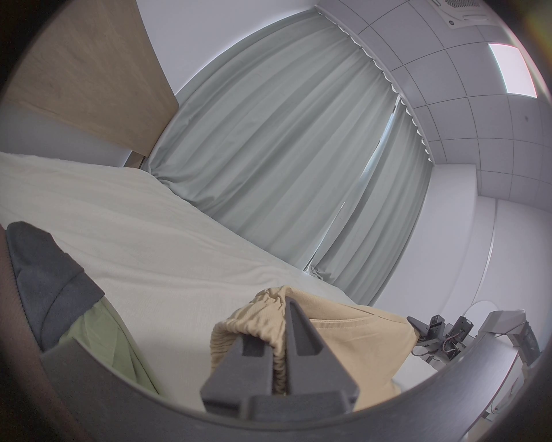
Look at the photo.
Question: What's the depth of the spot at pixel <301, 168> in this frame, in cm?
Answer: 105.6 cm

Question: Compare the depth of the spot at pixel <237, 238> and the spot at pixel <346, 235>; which is closer to the camera?
Answer: the spot at pixel <237, 238>

Question: I'd like the distance from the camera to the spot at pixel <329, 195>. Use cm.
Answer: 117.0 cm

Question: distance from camera to the spot at pixel <257, 163>, in cm?
Answer: 97.6 cm

Question: From the camera, how far is the spot at pixel <169, 246>, in cm?
Answer: 32.2 cm

Question: Give me the range from the camera to the spot at pixel <352, 283>. Use cm.
Answer: 149.2 cm

Question: how far apart the spot at pixel <169, 246> and the spot at pixel <352, 283>
Use cm.
Answer: 174.3 cm

